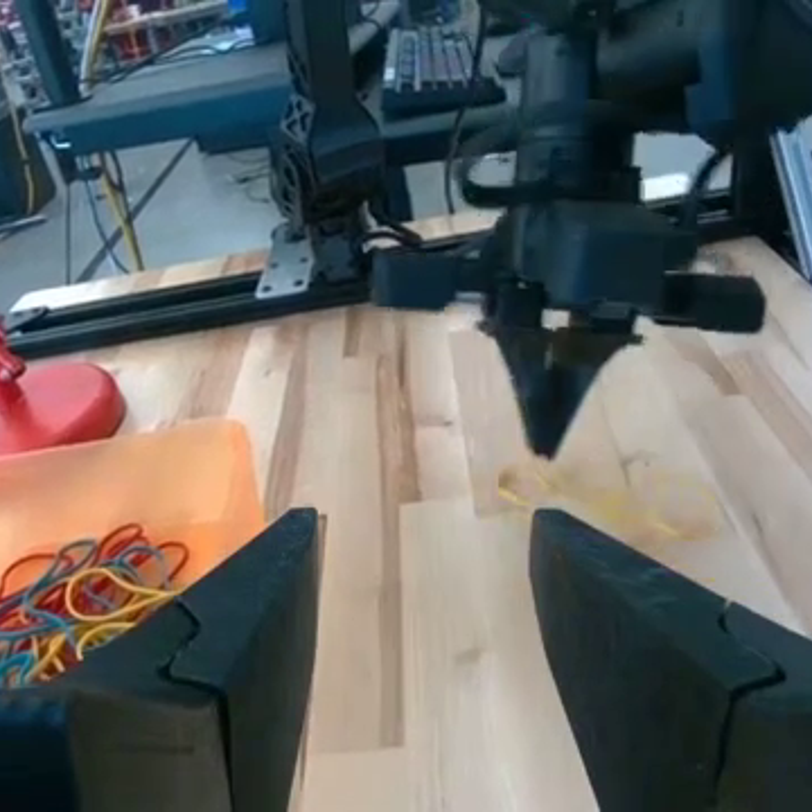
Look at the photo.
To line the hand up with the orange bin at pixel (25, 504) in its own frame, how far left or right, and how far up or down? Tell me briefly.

Go 22.2 centimetres left and 15.5 centimetres down.

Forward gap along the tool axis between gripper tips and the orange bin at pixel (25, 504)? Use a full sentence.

Counting only the direction the gripper points, the orange bin is ahead of the jaw tips by 31.3 centimetres.

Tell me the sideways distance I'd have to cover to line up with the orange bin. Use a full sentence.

Laterally, the orange bin lies away from the gripper tips by 22.2 centimetres left.

